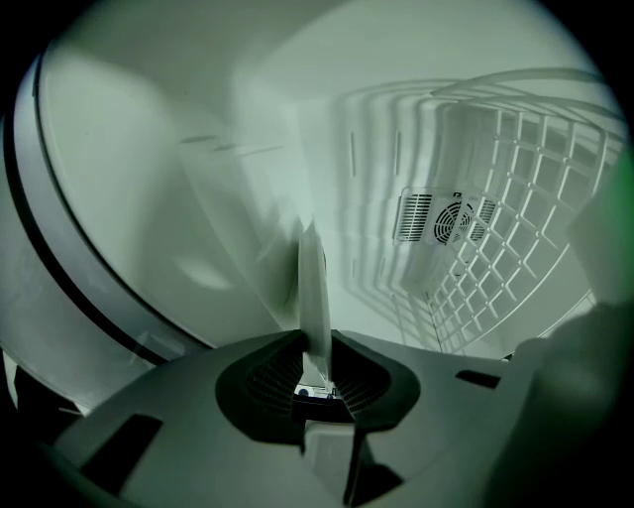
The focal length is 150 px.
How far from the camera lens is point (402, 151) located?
15.4 cm

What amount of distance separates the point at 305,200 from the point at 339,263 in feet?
0.454

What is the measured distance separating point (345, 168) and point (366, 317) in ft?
0.898

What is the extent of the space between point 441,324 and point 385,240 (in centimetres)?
20.1

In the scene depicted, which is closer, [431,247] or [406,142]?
[406,142]

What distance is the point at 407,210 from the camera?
8.15 inches

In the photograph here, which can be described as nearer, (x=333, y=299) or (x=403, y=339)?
(x=403, y=339)

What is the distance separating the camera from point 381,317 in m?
0.280

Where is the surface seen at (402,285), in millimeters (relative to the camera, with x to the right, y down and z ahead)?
(200, 69, 316)

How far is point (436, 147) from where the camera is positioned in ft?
0.456

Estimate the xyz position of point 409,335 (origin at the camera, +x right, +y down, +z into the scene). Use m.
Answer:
(0.180, 0.155, 0.241)

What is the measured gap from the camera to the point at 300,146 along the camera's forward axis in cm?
16.3

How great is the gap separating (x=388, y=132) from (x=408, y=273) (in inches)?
10.42

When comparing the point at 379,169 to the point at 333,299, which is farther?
the point at 333,299

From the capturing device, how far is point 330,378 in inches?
3.47

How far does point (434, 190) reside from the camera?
0.178 m

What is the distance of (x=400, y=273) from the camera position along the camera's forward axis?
0.295 m
